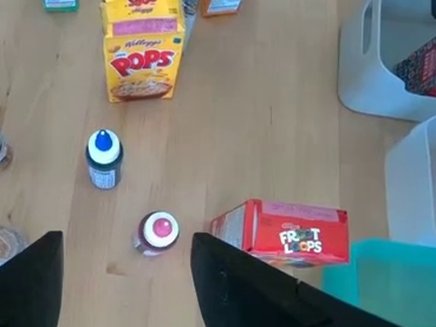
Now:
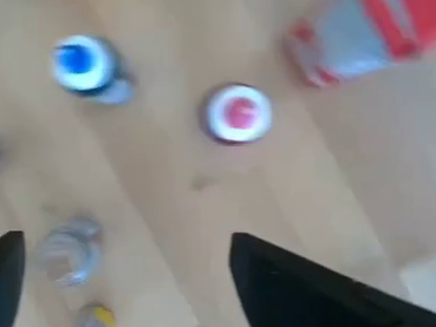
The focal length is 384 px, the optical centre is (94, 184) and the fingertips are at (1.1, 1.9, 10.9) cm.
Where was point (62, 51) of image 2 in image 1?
[99, 131]
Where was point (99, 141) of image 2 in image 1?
[73, 198]
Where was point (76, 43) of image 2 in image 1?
[109, 133]
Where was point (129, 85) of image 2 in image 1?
[115, 178]
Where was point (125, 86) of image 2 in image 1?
[113, 177]
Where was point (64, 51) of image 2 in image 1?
[100, 132]
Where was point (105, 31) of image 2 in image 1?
[124, 143]
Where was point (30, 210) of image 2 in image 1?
out of view
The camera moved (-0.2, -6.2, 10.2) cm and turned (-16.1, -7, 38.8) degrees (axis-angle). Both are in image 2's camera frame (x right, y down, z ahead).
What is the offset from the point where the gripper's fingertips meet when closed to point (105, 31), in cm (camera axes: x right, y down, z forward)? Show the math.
Match in image 1: (124, 143)
Lens distortion: small, but there's too little parallax to triangulate reliably
Depth by eye ≈ 29.0 cm
Right of the camera = (x - centre x) * depth / focal length = (105 - 94) * 29.0 / 384 = 0.8 cm
Down from the camera = (y - centre y) * depth / focal length = (31 - 184) * 29.0 / 384 = -11.6 cm
From the fingertips = (right, down, depth) - fingertips = (0.8, -11.6, 29.0) - (1.1, 1.9, 10.9) = (-0.3, -13.5, 18.1) cm
Between the fingers? no
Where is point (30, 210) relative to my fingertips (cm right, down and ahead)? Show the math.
Match in image 1: out of view, so can't triangulate
Depth by eye ≈ 32.4 cm
Right of the camera = (x - centre x) * depth / focal length = (30 - 94) * 32.4 / 384 = -5.4 cm
Down from the camera = (y - centre y) * depth / focal length = (210 - 184) * 32.4 / 384 = 2.2 cm
From the fingertips = (right, down, depth) - fingertips = (-5.4, 2.2, 32.4) - (1.1, 1.9, 10.9) = (-6.5, 0.3, 21.5) cm
Between the fingers? no
